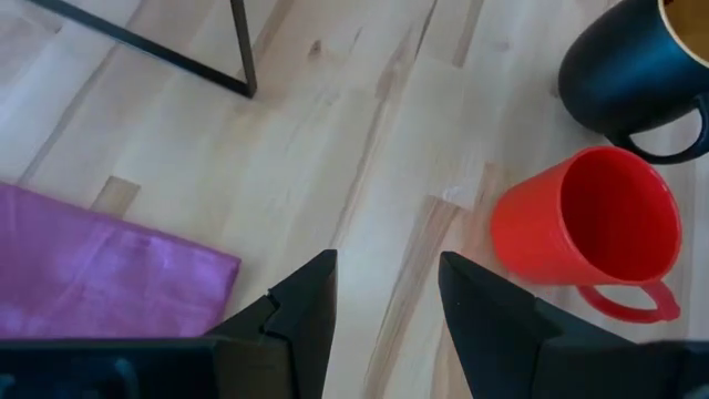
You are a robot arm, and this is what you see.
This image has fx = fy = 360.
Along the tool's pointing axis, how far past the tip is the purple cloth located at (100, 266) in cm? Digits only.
11
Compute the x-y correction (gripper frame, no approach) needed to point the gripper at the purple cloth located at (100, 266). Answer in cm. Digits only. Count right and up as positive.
[-18, -6]
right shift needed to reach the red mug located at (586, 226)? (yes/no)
Yes
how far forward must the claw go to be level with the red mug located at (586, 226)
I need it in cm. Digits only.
16
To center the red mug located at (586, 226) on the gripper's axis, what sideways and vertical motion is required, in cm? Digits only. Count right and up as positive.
[17, -6]
